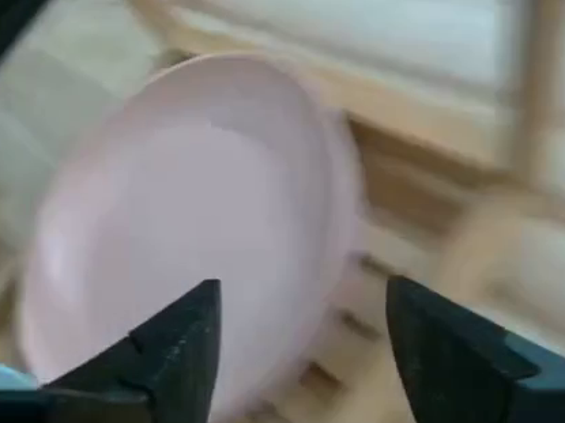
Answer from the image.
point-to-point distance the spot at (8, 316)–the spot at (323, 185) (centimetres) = 23.9
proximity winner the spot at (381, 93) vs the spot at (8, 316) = spot at (381, 93)
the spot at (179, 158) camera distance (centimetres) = 25.1
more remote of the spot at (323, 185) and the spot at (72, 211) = spot at (72, 211)
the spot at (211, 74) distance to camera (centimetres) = 24.2
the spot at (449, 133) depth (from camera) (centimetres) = 19.0
